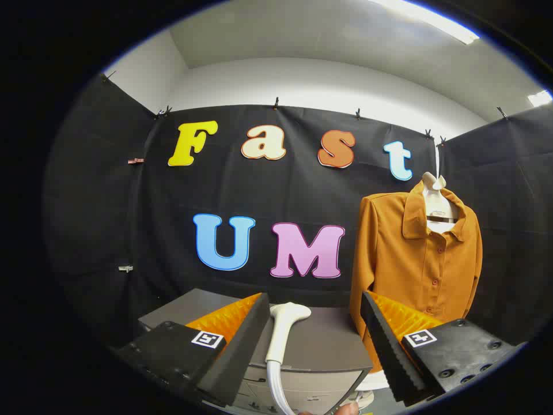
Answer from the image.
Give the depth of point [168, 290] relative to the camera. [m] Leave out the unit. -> 0.858
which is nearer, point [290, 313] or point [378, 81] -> point [290, 313]
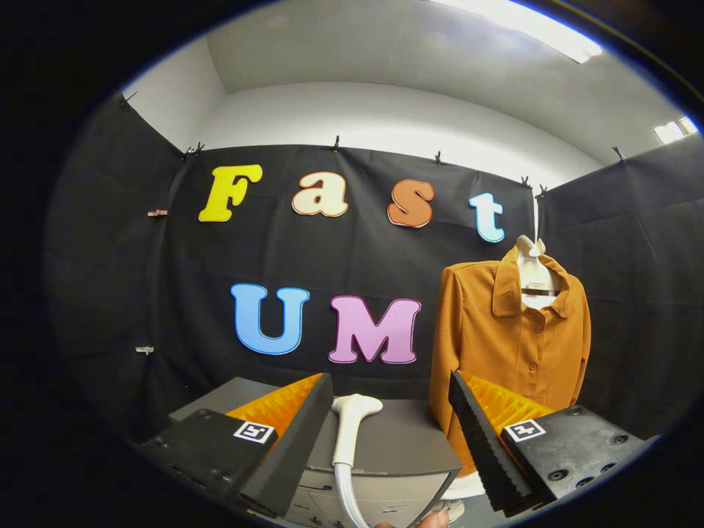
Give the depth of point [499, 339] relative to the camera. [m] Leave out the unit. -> 0.379
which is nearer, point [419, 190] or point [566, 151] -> point [419, 190]
